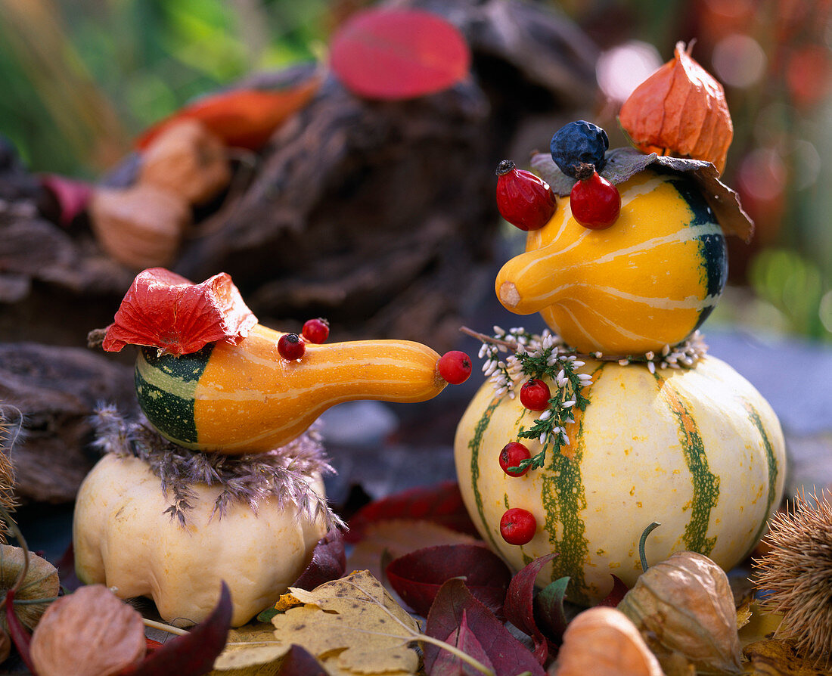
From end to end, how long is the striped white pumpkin?
4.4 inches

Please work out how wide the pumpkin figure seen at (x=617, y=383) is.
3.9 inches

How long is the heather sprig seen at (x=221, y=468) at its longest point?
3.6 inches

I need the width of the orange physalis lantern seen at (x=679, y=112).
1.5 inches

If you measured the white pumpkin base with a tape, what would you get along its longest side?
3.2 inches

